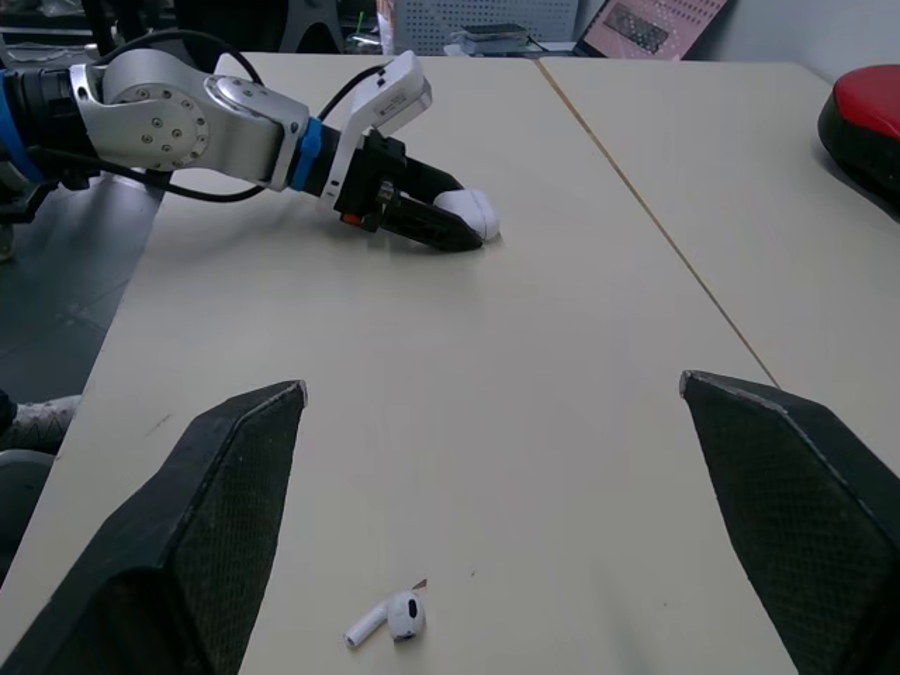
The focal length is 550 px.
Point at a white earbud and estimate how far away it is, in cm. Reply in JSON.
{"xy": [401, 611], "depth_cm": 21.9}
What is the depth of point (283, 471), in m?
0.091
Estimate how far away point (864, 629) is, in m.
0.060
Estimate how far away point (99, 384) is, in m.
0.293
